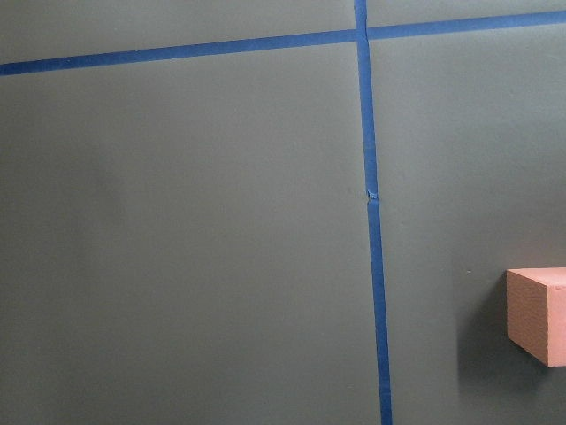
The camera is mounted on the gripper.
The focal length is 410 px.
What is the distance between the camera and the spot at pixel (478, 115)? 34.0 cm
Tell me how far into the scene the orange block at (540, 314) sits, measured from the camera. 30.0 cm
the depth at the spot at pixel (45, 44)? 34.9 cm
What's the depth of the spot at pixel (81, 336) in this frame? 36.7 cm
From the spot at pixel (81, 336), how far is the orange block at (540, 314)? 37.6 cm
How far is the spot at pixel (490, 269) located from the spot at pixel (156, 352)? 29.9 cm
please estimate depth for the spot at pixel (318, 131) 34.6 cm
In this photo, does the spot at pixel (156, 352) lie less than 21 cm from the point the shot was taken from? Yes or no? no
